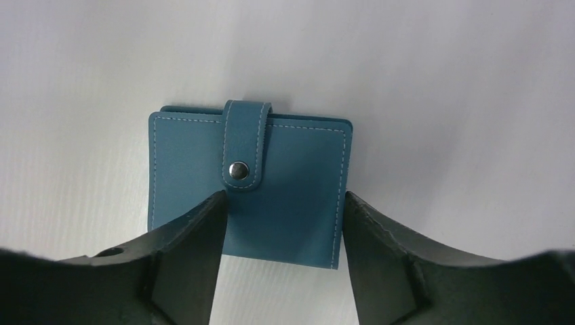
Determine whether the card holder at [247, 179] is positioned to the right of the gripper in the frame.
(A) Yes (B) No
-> (B)
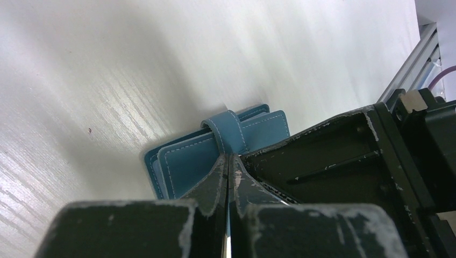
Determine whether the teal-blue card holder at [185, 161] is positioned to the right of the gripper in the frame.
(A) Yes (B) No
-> (B)
